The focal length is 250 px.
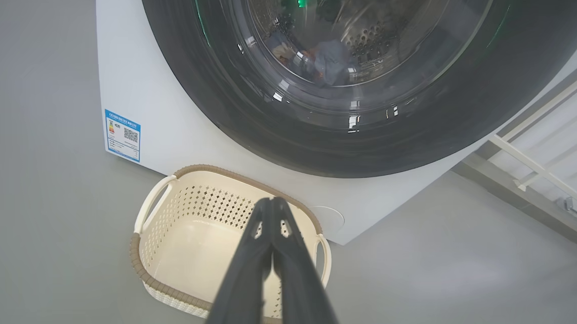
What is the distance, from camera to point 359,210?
50.2cm

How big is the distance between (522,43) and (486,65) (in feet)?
0.12

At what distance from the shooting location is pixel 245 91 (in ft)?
1.08

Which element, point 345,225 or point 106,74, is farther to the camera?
point 345,225

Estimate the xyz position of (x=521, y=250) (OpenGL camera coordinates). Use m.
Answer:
(0.968, -0.370, -1.007)

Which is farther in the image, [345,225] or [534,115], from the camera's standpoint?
[534,115]

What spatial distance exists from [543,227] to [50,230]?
198.3cm

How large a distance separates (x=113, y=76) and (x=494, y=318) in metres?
1.06

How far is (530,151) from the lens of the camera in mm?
1226

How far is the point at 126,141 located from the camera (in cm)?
44.9

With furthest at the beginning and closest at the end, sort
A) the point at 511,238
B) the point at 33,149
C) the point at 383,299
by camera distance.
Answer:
1. the point at 511,238
2. the point at 383,299
3. the point at 33,149

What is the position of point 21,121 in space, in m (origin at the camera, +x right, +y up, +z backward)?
(-0.544, 0.082, -0.455)

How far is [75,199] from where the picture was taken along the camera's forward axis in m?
0.41

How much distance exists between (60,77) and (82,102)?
102 mm

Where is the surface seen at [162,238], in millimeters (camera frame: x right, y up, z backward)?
(-218, -134, -419)

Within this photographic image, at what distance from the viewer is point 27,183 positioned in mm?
394

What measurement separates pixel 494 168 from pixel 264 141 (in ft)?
4.95

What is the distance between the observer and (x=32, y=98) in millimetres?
497

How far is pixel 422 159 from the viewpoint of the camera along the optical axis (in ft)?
1.13

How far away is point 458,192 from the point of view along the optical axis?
3.621 ft

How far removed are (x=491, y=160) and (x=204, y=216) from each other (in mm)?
1567

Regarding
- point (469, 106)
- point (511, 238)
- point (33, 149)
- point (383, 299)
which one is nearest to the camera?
point (469, 106)
